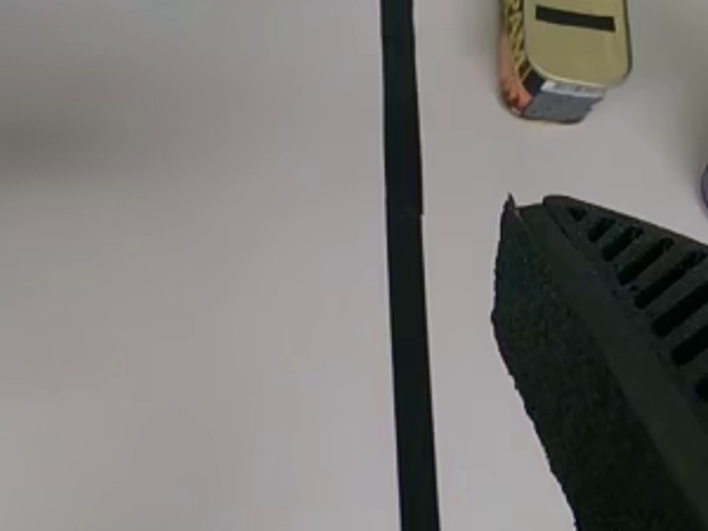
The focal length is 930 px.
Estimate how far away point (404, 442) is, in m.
0.427
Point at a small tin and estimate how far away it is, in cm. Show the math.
Location: (562, 48)
Endpoints: (500, 20), (625, 24)
Size in the image = sqrt((625 - 500)**2 + (24 - 20)**2) = 125 px
True size ~ 6.3 cm
Depth = focal length * true size / size in the image = 930 * 6.3 / 125 = 46.9 cm
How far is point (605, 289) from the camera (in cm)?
9.2
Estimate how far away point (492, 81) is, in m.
0.515
